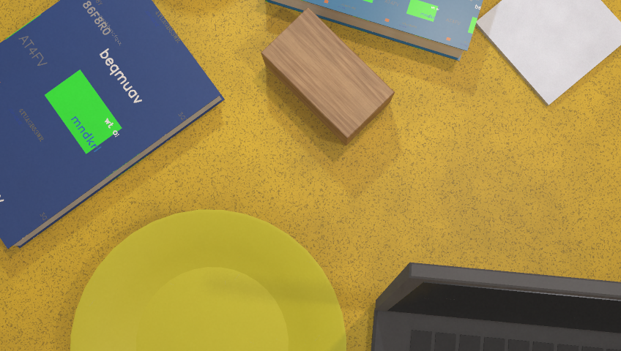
What's the camera depth reading for point column 380, row 339? -> 20.7 in
How far apart are point column 380, row 339 and the block @ column 326, row 76 in real space, point to point? -> 8.3 in
What's the camera's distance to the block @ column 326, row 76? -> 20.3 in
i need the depth for point column 178, row 70 -> 21.2 in
Not the pixel distance, the real one: how far is point column 488, row 260 from point column 178, row 70? -> 11.6 in
Estimate the distance from the camera to point column 488, row 260. -> 21.3 in
How far is it from point column 4, row 282 over to point column 277, row 312? -> 8.9 in
